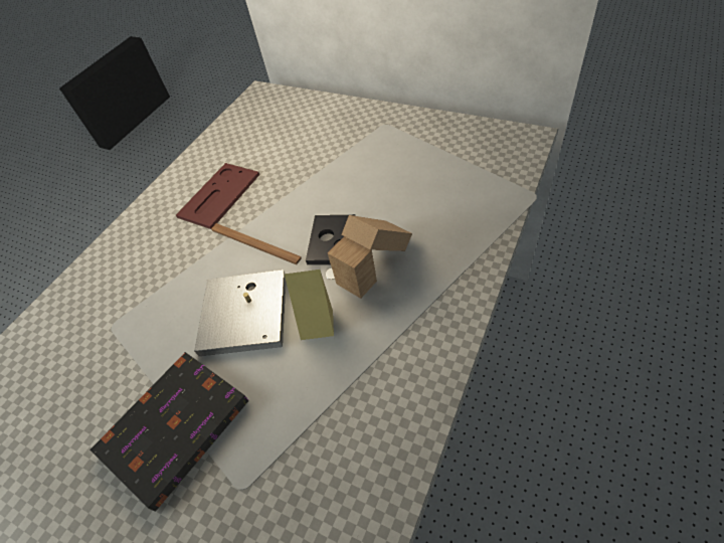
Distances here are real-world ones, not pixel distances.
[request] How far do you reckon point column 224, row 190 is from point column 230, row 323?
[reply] Approx. 342 millimetres.
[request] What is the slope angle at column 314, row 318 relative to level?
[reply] Approx. 66°.
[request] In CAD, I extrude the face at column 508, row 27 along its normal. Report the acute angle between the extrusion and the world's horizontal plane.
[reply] Approx. 0°.
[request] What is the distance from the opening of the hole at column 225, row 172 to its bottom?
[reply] Approx. 6 millimetres.
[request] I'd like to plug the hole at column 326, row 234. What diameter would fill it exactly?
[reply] Approx. 29 millimetres.
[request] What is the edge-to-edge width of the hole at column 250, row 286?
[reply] Approx. 19 millimetres.
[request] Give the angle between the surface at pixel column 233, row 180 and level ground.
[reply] Approx. 2°.
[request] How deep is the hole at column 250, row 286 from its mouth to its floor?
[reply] Approx. 11 millimetres.
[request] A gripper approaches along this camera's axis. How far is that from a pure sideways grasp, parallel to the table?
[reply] Approx. 52°.
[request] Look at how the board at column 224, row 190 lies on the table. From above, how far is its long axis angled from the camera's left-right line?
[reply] Approx. 63°.
